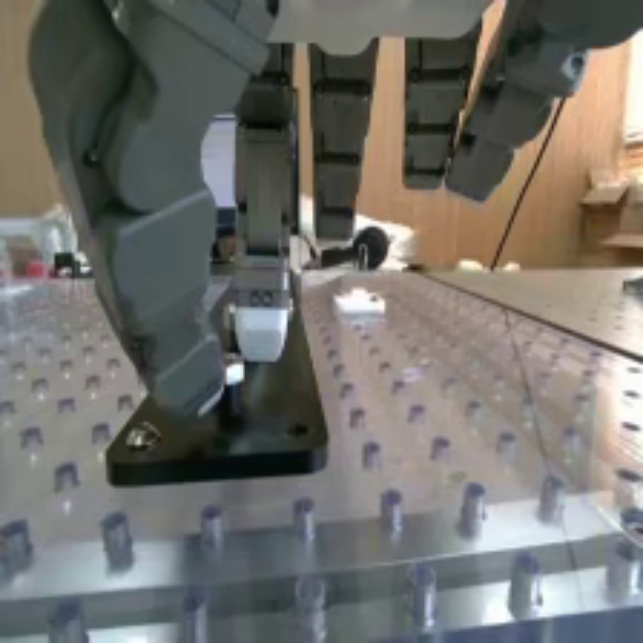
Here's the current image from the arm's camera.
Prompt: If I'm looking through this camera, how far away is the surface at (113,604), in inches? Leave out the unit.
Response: 3.3

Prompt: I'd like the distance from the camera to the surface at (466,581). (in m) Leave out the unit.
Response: 0.089

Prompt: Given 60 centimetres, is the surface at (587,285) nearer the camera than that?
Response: yes

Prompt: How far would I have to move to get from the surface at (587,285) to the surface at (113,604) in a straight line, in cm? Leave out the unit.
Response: 52.2

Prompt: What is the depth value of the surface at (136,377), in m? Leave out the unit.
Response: 0.199

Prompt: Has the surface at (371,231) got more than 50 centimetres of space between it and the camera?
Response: yes

